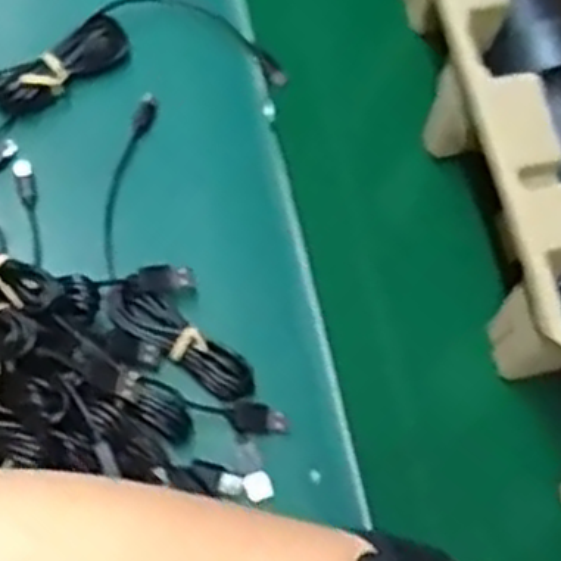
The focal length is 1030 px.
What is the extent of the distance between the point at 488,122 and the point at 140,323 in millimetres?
204

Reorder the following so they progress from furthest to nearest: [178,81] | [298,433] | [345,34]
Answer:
[345,34] > [178,81] > [298,433]

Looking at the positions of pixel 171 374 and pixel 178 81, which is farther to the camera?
pixel 178 81

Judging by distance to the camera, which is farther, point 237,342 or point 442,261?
point 442,261

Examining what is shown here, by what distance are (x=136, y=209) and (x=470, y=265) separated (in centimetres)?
20.4

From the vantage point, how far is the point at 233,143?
616mm

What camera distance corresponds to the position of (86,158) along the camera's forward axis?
0.60 meters

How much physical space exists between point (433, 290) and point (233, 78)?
17.6 centimetres

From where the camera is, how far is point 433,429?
644mm

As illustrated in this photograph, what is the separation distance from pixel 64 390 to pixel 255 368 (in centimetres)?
11.6

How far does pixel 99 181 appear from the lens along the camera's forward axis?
0.60 m

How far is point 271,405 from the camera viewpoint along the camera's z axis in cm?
56.0

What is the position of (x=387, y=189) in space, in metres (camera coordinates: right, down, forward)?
(0.065, -0.056, 0.658)

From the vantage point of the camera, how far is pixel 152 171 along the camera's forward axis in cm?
60.5

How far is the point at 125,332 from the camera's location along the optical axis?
1.799 feet

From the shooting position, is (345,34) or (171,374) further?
(345,34)

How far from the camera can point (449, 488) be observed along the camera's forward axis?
64.3 cm

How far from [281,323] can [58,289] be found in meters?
0.13

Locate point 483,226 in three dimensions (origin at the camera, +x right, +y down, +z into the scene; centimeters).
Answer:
(12.0, -3.2, 64.2)

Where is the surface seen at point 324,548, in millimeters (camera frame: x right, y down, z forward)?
(12, 73, 278)

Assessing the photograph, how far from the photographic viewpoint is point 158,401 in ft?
1.74

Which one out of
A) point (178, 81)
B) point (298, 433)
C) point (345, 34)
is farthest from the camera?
point (345, 34)

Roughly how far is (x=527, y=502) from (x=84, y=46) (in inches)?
14.99
